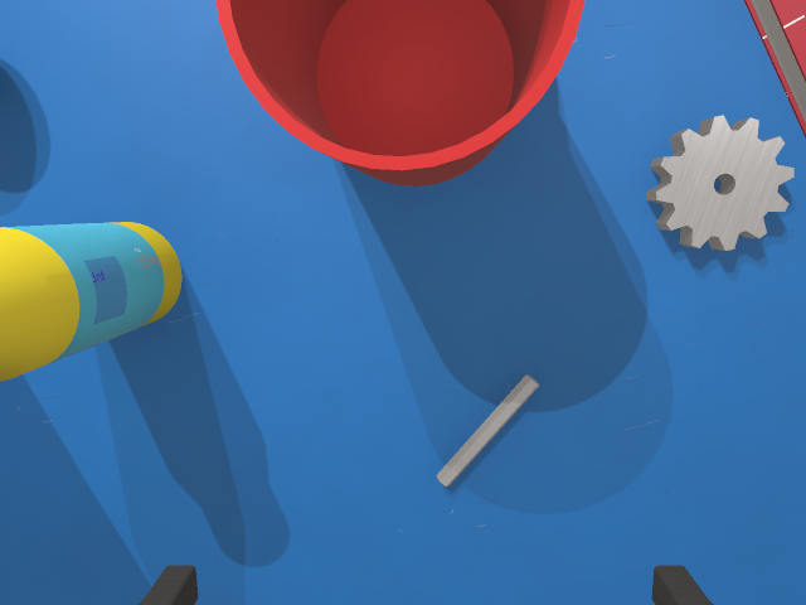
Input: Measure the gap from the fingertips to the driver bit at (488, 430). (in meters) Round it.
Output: approximately 0.10 m
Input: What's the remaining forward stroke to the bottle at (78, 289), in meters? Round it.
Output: approximately 0.04 m
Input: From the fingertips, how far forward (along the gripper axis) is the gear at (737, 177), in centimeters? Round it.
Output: approximately 9 cm
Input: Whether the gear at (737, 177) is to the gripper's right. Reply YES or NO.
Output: YES
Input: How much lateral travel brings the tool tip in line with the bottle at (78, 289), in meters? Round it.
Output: left by 0.10 m
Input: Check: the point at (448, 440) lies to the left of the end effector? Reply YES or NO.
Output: NO
